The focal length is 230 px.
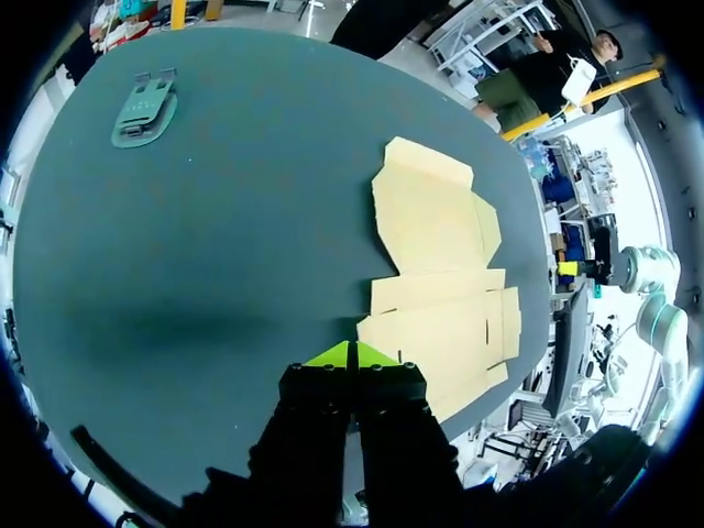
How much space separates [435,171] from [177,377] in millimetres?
396

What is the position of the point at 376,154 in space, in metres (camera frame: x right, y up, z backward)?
(0.029, 0.129, -0.269)

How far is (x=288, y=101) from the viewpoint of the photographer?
22.4cm

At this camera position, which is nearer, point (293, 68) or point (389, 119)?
point (293, 68)

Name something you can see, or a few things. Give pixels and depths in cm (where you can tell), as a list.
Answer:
- box (440, 265): 28.7 cm
- grey-green phone stand (144, 110)

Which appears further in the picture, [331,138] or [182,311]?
[331,138]

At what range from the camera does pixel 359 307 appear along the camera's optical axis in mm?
227

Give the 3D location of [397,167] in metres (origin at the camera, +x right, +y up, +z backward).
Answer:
(0.056, 0.115, -0.278)

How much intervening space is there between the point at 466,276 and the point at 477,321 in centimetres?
7.7

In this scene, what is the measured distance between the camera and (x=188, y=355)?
0.480ft

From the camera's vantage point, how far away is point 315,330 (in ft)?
0.667

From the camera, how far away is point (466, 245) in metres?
0.321

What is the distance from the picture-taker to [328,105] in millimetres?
249

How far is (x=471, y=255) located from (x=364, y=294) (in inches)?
7.73

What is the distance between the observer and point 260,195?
0.197m

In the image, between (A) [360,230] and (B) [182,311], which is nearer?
(B) [182,311]

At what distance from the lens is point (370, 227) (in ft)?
0.811

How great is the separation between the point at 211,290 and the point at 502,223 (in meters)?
0.489
